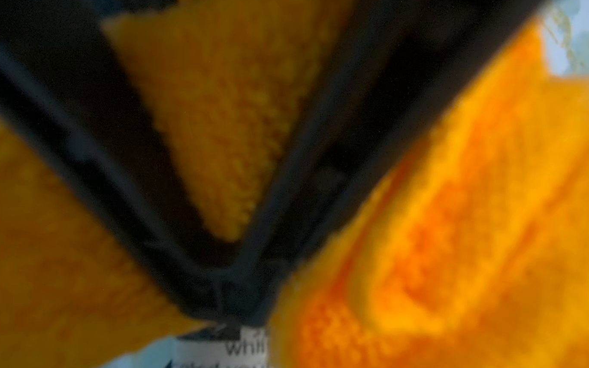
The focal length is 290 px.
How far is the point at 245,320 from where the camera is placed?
0.194ft

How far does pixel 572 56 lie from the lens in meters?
0.127

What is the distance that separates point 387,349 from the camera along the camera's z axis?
2.04 inches

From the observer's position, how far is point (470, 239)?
0.048 meters

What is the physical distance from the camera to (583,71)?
0.126m

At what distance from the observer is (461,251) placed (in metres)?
0.048

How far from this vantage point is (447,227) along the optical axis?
49 mm

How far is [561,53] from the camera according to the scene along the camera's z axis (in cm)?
12.8

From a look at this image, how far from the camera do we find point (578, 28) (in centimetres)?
13.1
